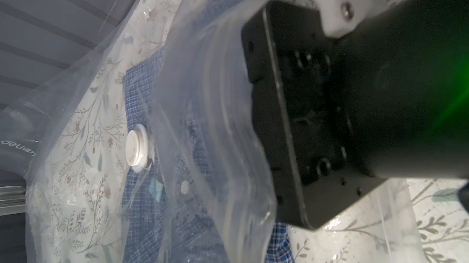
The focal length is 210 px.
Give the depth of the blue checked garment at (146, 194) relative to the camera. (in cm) around 27.7 cm
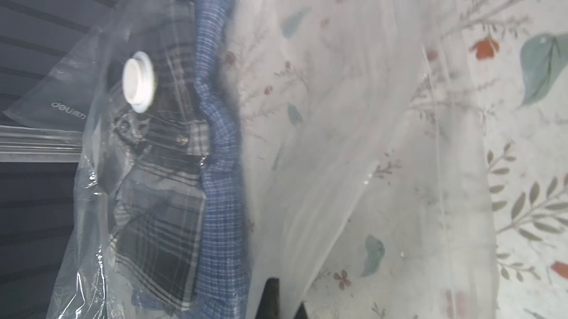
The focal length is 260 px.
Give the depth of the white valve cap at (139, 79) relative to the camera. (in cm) around 23.6 cm
